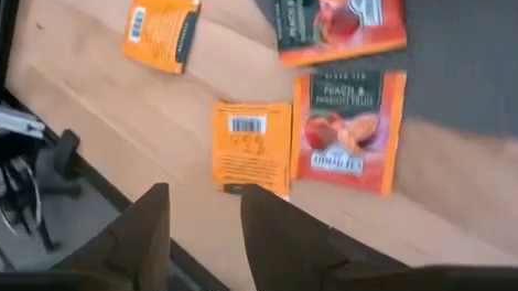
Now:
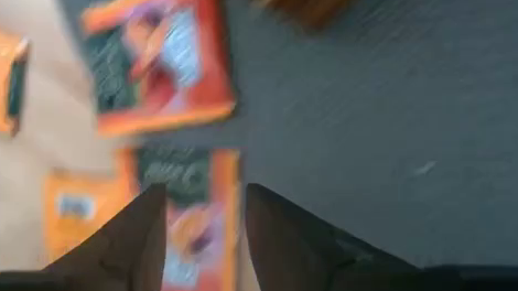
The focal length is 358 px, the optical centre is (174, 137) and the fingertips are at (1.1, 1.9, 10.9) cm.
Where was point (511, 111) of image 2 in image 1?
out of view
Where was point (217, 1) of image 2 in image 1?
out of view
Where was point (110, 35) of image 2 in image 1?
out of view
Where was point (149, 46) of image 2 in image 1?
out of view
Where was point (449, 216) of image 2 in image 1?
out of view
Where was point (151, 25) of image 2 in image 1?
out of view
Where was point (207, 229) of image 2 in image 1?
[373, 132]
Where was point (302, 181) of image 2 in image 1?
[465, 94]
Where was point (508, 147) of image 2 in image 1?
out of view
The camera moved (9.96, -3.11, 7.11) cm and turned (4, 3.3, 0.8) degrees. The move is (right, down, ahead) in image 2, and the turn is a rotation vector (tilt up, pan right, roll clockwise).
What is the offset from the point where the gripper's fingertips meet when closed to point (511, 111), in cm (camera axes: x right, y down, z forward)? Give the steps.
In image 1: out of view, so can't triangulate
Depth ≈ 10.2 cm
Right of the camera = (x − centre x) × depth ÷ focal length = (511 − 174) × 10.2 ÷ 358 = 9.6 cm
Down from the camera = (y − centre y) × depth ÷ focal length = (111 − 137) × 10.2 ÷ 358 = -0.7 cm
Offset = (right, down, depth) − fingertips = (9.6, -0.7, 10.2) − (1.1, 1.9, 10.9) = (8.5, -2.6, -0.7) cm
Between the fingers? no
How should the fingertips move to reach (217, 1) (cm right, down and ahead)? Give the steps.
In image 1: out of view, so can't triangulate
Depth ≈ 14.9 cm
Right of the camera = (x − centre x) × depth ÷ focal length = (217 − 174) × 14.9 ÷ 358 = 1.8 cm
Down from the camera = (y − centre y) × depth ÷ focal length = (1 − 137) × 14.9 ÷ 358 = -5.7 cm
Offset = (right, down, depth) − fingertips = (1.8, -5.7, 14.9) − (1.1, 1.9, 10.9) = (0.7, -7.6, 4.0) cm
Between the fingers? no
